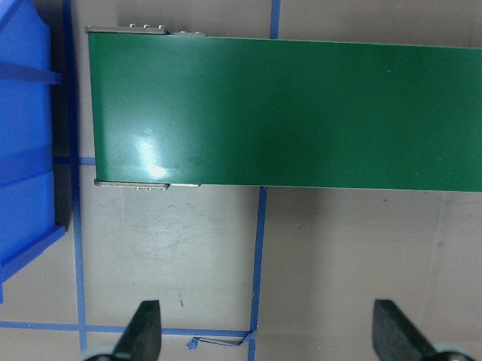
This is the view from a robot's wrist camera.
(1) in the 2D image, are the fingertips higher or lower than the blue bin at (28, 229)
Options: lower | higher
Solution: lower
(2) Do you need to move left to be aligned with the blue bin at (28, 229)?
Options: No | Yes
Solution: Yes
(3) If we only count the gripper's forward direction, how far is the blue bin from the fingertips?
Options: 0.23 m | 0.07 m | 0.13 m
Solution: 0.23 m
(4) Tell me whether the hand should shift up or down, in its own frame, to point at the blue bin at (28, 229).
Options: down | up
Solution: down
